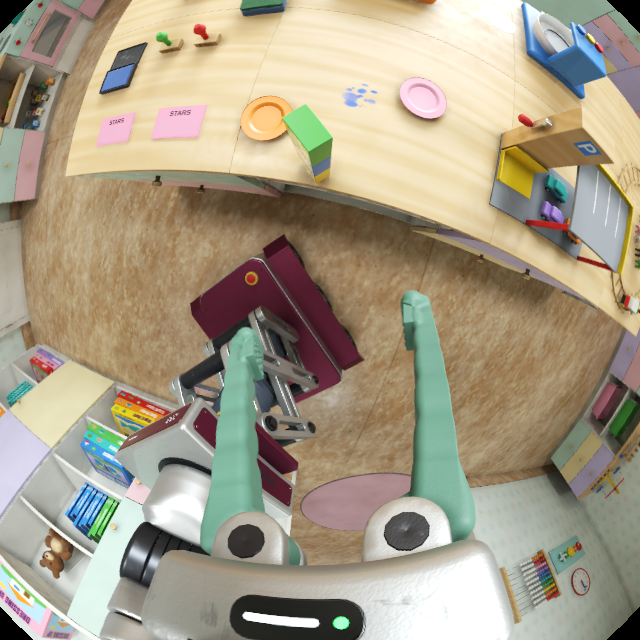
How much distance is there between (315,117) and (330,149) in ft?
0.165

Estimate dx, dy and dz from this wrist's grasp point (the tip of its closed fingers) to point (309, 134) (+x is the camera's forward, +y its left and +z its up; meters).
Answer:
(0.038, 0.017, 0.188)

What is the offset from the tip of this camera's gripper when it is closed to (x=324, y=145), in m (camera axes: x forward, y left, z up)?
(0.050, 0.002, 0.182)

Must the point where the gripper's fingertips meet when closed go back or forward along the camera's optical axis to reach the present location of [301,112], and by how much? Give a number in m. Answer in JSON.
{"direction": "forward", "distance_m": 0.029}

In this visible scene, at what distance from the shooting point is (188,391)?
23.12 inches

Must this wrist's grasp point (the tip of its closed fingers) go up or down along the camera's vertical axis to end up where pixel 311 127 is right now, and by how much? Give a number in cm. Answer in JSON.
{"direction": "up", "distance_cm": 19.5}

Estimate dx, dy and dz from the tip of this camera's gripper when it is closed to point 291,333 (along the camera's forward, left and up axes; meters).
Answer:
(0.698, 0.103, -0.042)

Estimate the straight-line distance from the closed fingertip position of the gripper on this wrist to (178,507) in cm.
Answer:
36.1

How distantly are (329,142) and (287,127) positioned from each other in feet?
0.159

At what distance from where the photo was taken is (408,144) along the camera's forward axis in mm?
391

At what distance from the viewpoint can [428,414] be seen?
7.0cm

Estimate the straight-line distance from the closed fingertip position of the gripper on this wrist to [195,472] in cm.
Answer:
35.7

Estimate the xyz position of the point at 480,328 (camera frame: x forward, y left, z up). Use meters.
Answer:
(1.233, -0.881, -0.047)

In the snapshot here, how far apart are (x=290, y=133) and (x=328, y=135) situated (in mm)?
53

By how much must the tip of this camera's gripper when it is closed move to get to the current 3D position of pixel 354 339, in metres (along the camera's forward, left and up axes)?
(1.097, -0.164, -0.093)

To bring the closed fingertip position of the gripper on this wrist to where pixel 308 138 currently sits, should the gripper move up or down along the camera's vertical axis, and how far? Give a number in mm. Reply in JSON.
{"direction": "up", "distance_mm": 184}

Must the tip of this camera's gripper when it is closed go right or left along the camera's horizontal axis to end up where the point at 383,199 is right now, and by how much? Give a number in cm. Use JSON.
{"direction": "right", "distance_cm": 11.1}

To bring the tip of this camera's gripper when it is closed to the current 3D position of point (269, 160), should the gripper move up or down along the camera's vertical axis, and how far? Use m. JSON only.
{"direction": "up", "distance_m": 0.299}

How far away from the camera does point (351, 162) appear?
0.411 m

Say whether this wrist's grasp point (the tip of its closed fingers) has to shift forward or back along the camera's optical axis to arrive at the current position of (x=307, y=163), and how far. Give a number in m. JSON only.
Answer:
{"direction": "forward", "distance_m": 0.135}
